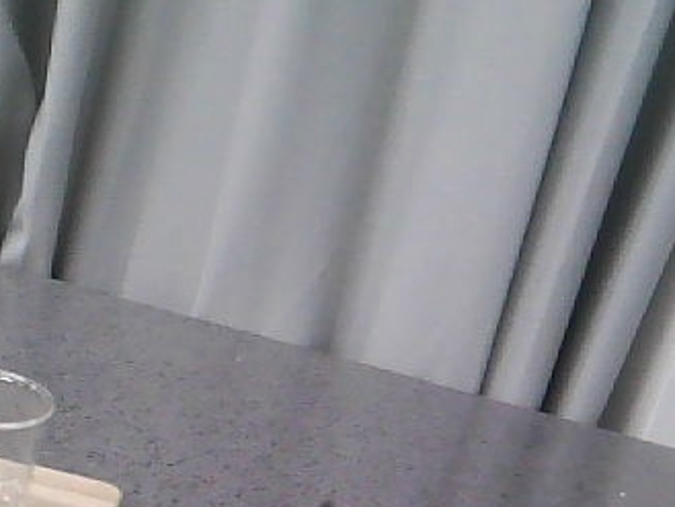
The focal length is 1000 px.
Q: For this image, determine the depth of the spot at (62, 157). Give it in mm. No need to be exact.
A: 748 millimetres.
Q: What's the camera's distance to the spot at (156, 356)? Give it in mm. No need to be exact.
A: 675 millimetres.
Q: the depth at the spot at (187, 257)? Give it in mm. No need to be exact.
A: 782 millimetres.
Q: Work out how far the spot at (538, 306) is from the camera's viewpoint. Give it in mm. No need to be exact.
A: 765 millimetres.
Q: Depth estimate for the spot at (382, 403), please. Give it in mm. No need to be exact.
A: 706 millimetres.
